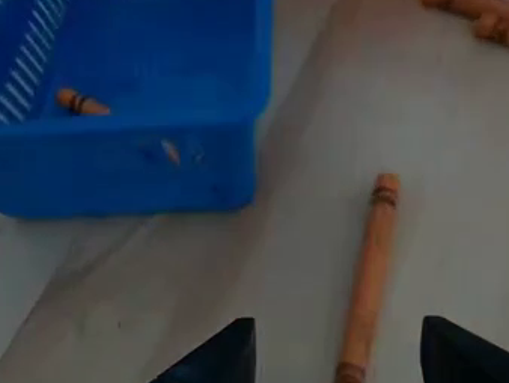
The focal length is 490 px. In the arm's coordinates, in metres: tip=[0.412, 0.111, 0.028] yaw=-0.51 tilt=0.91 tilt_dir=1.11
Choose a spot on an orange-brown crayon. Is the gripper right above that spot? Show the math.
Orange-brown crayon: at (365, 299)
Spot straight below the gripper: (338, 376)
Gap right in the picture ≈ 0.009 m
Gap up in the picture ≈ 0.023 m
Picture right, in the arm's axes = (cos(yaw), sin(yaw)) = (cos(-0.51), sin(-0.51)) = (0.873, -0.488)
Picture up, in the arm's axes = (-sin(yaw), cos(yaw)) = (0.488, 0.873)
Move = gap right × picture right + gap up × picture up = 0.009 × (0.873, -0.488) + 0.023 × (0.488, 0.873) = (0.019, 0.016) m
Target = tip + move = (0.412, 0.111) + (0.019, 0.016) = (0.431, 0.127) m
Length of the move = √(0.019² + 0.016²) = 0.025 m
Lined up (within 0.02 m)? 0.025 ≥ 0.02, so no
